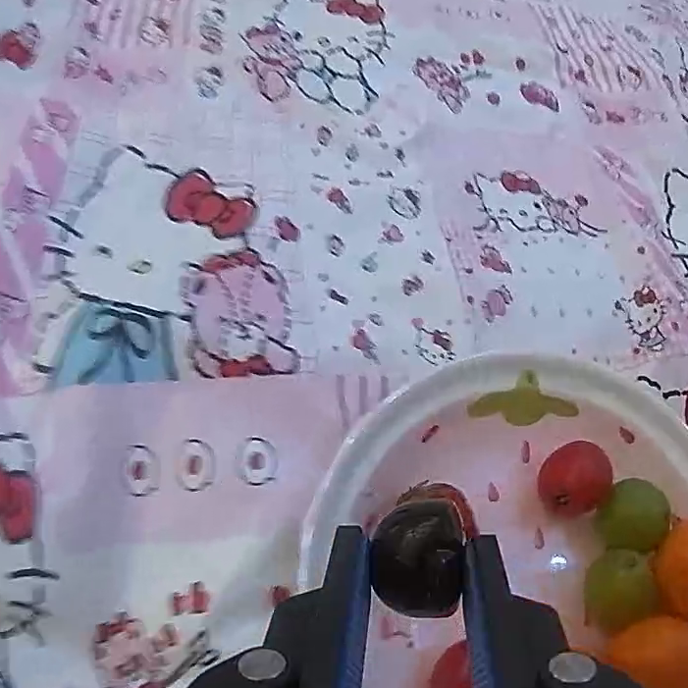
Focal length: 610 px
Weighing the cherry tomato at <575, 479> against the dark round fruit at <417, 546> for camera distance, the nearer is the dark round fruit.
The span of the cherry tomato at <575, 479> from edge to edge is 3.2 centimetres.
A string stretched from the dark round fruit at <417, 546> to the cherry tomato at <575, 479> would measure 13.9 centimetres.
